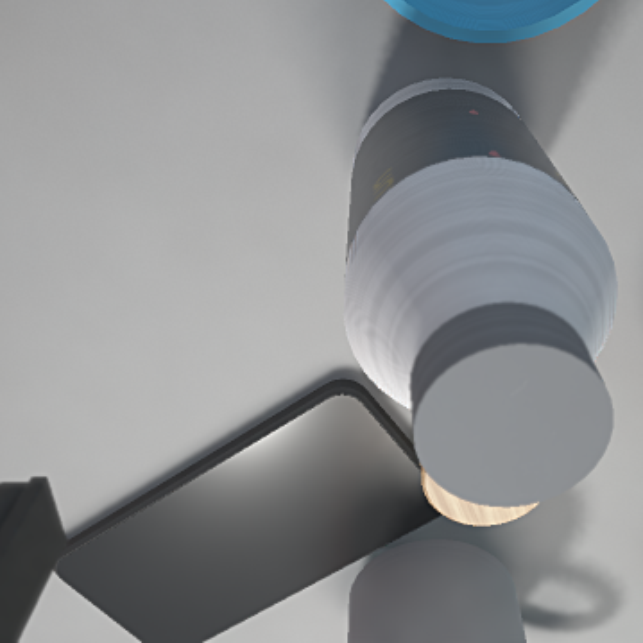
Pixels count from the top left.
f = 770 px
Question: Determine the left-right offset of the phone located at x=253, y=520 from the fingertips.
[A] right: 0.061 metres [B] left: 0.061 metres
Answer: [B]

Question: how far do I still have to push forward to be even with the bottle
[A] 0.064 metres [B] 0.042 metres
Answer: [B]

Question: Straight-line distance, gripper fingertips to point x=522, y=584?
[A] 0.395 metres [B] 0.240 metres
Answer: [B]

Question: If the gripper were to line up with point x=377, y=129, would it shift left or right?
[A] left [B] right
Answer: [A]

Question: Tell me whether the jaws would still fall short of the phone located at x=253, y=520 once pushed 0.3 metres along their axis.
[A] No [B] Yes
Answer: [A]

